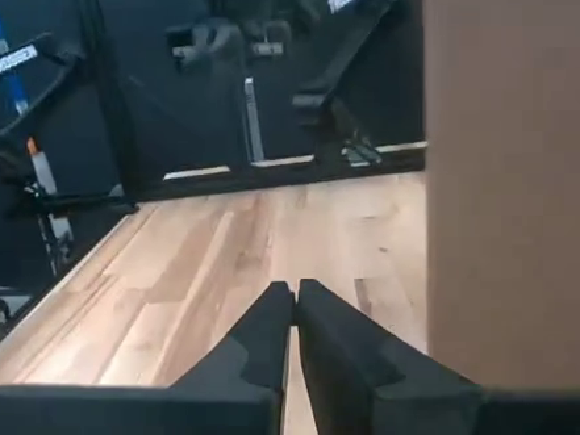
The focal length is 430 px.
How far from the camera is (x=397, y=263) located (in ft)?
1.494

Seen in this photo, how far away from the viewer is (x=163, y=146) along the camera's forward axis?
0.745 metres

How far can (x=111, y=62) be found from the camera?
67.2cm

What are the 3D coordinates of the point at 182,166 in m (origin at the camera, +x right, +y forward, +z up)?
(-0.197, 0.761, 0.093)

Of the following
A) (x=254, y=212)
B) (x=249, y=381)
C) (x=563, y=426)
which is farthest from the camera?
(x=254, y=212)

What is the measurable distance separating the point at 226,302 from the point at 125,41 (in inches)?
19.15

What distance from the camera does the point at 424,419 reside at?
0.150 ft

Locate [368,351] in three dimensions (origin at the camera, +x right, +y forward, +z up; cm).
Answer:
(1.2, 6.8, -2.1)

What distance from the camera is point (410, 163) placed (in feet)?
2.349

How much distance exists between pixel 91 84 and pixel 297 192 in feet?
1.267

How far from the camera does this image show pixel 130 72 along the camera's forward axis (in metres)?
0.687

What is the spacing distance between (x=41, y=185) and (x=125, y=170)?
0.175 m

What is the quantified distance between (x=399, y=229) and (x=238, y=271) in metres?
0.198

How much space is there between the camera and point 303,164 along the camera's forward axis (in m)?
0.741

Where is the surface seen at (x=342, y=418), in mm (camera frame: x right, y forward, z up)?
(8, 71, -33)

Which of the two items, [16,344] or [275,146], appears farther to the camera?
[275,146]

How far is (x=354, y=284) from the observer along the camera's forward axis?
1.403 ft

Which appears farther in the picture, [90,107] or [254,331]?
[90,107]

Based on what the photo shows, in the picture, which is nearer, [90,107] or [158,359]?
[158,359]

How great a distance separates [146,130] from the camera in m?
0.730

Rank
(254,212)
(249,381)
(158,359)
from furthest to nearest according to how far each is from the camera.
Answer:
(254,212) > (158,359) > (249,381)

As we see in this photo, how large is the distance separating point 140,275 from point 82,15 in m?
0.424

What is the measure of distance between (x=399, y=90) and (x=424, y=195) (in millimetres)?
224
